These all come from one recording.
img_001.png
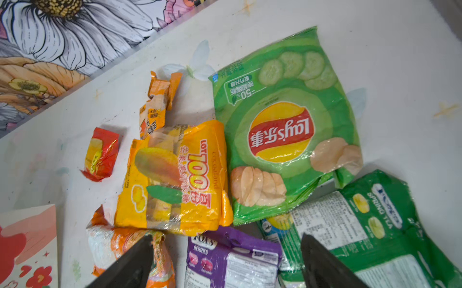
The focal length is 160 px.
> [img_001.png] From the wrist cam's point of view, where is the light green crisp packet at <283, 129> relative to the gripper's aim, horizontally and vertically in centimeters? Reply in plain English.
Aiming the tool tip at the light green crisp packet at <283, 129> without moving forward requires 7.5 cm right and 1.9 cm up.
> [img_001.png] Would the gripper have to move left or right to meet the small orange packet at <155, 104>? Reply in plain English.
The small orange packet at <155, 104> is positioned to the gripper's left.
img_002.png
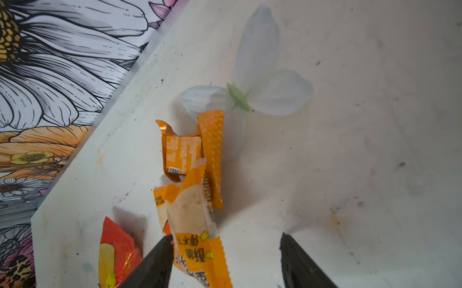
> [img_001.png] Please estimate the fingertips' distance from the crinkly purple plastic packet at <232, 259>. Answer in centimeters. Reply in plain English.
The Euclidean distance from the gripper fingertips to the crinkly purple plastic packet at <232, 259> is 12.1 cm.
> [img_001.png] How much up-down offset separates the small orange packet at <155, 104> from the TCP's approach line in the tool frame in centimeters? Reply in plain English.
The end-effector-frame vertical offset from the gripper line to the small orange packet at <155, 104> comes out to 3.4 cm up.
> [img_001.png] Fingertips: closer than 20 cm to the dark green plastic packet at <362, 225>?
Yes.
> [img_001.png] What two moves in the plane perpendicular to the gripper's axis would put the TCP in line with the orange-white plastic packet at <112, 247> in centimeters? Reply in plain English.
Pointing the fingers straight at the orange-white plastic packet at <112, 247> calls for a shift of 14.5 cm left and 11.0 cm down.
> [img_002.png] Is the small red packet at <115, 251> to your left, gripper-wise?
Yes.
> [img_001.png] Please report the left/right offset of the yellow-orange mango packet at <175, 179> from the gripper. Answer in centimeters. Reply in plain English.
The left/right gap between the gripper fingers and the yellow-orange mango packet at <175, 179> measures 6.4 cm left.
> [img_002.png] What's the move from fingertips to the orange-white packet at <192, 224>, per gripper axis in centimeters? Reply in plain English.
For the jaws to reach the orange-white packet at <192, 224>, they need to travel 2.0 cm left, 0.2 cm up and 1.2 cm forward.
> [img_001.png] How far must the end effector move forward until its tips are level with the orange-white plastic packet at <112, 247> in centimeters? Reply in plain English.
Ignoring sideways offset, the orange-white plastic packet at <112, 247> is ahead of the fingertips along the tool axis by 7.6 cm.
